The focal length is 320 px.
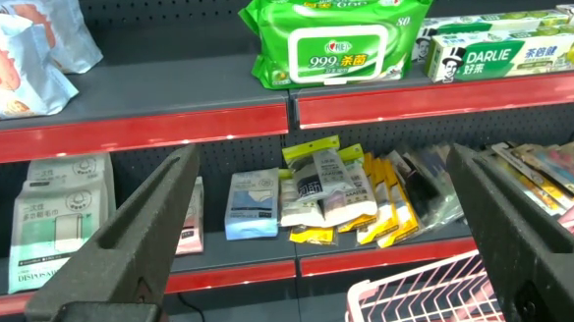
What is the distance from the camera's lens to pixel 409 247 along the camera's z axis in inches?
27.12

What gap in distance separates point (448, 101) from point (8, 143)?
0.557 metres

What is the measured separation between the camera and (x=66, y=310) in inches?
2.44

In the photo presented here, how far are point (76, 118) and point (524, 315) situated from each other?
17.94 inches

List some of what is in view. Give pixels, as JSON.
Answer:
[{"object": "pink wire cart", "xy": [415, 284]}]

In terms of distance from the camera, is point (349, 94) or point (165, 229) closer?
point (165, 229)

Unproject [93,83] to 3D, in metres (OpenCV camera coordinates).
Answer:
(-0.272, -0.109, 0.457)

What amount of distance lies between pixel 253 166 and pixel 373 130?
33.4 cm

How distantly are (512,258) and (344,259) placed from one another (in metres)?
0.647

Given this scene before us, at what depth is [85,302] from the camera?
2.49 inches

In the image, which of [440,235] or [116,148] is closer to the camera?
[116,148]

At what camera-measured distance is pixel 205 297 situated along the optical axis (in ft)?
3.403

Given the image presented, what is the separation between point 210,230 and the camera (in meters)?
0.762

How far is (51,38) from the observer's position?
0.445 m

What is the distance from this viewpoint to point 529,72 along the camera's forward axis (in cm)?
41.6

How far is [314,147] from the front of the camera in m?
0.820

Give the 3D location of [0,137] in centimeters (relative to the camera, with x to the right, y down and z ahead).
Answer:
(-34.6, -2.8, 39.5)

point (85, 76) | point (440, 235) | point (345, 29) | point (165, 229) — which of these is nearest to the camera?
point (165, 229)
